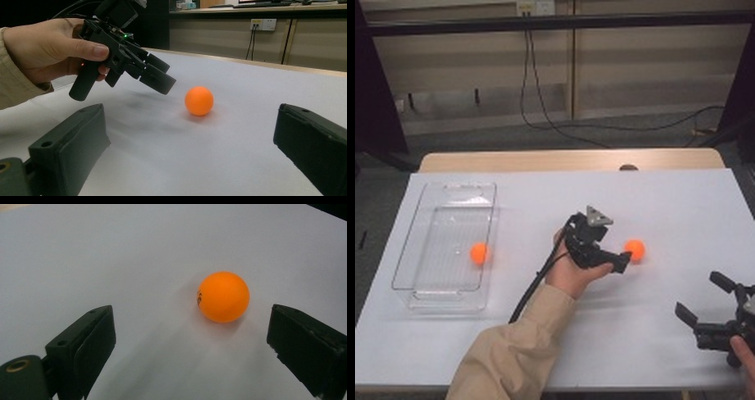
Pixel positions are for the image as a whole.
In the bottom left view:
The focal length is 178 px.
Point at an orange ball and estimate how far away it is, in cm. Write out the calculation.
Pixel: (224, 297)
Edges: (197, 297), (249, 297)
Size in the image = 249 - 197 = 52 px
Real size: about 3.8 cm
Distance = focal length * real size / size in the image = 178 * 3.8 / 52 = 13.0 cm
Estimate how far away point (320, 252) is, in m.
0.223
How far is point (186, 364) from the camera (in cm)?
12.9
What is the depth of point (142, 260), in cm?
18.2
